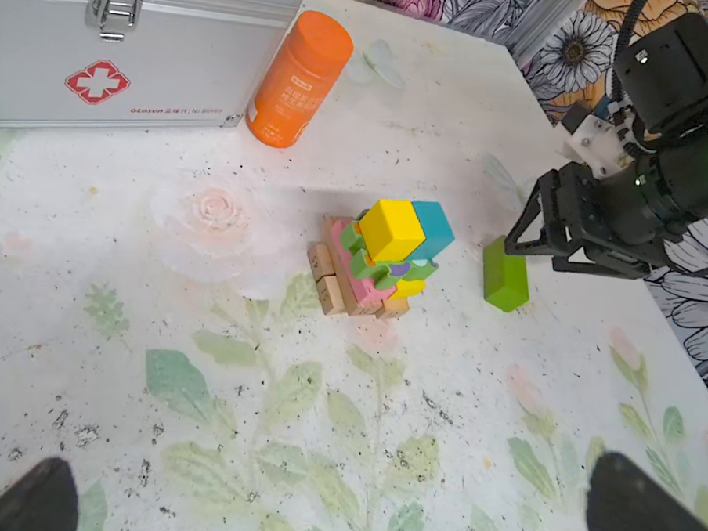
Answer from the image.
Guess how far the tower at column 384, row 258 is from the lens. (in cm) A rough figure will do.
38 centimetres.
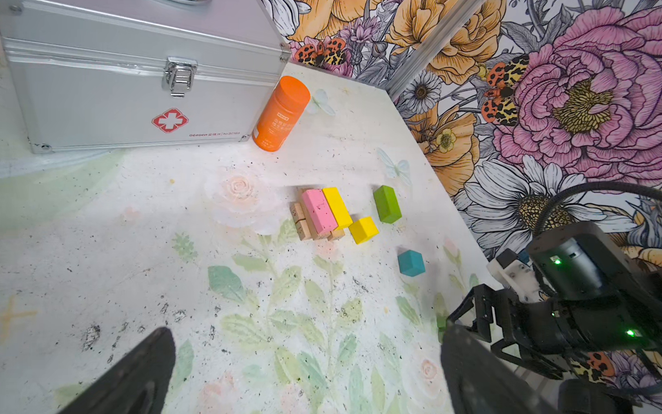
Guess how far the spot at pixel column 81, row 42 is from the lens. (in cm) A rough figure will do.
20 centimetres.
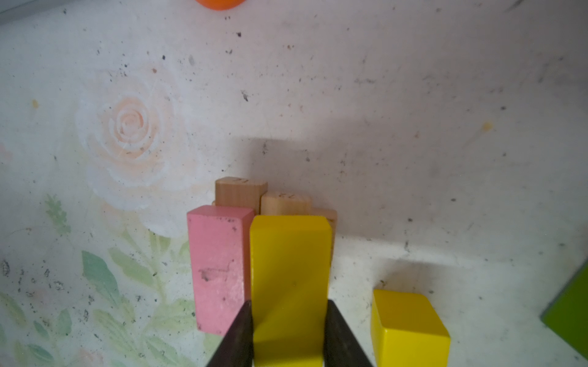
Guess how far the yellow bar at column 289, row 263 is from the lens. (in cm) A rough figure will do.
8 centimetres.
